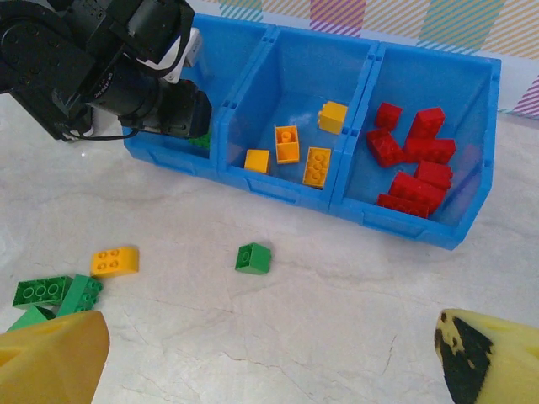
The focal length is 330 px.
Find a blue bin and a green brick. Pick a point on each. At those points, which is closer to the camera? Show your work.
Blue bin: pixel (414, 79), depth ~ 45.6 cm
Green brick: pixel (253, 260), depth ~ 40.1 cm
Comparison: 40.1 < 45.6
Answer: green brick
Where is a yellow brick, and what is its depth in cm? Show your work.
Pixel: (120, 261)
Edges: (91, 266), (138, 258)
Apparent span = sqrt((138 - 91)**2 + (266 - 258)**2) = 48 px
True span ~ 5.9 cm
Depth = focal length * true span / apparent span = 330 * 5.9 / 48 = 40.6 cm
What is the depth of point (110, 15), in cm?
25.9
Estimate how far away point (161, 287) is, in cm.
42.4
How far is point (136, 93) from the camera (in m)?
0.32
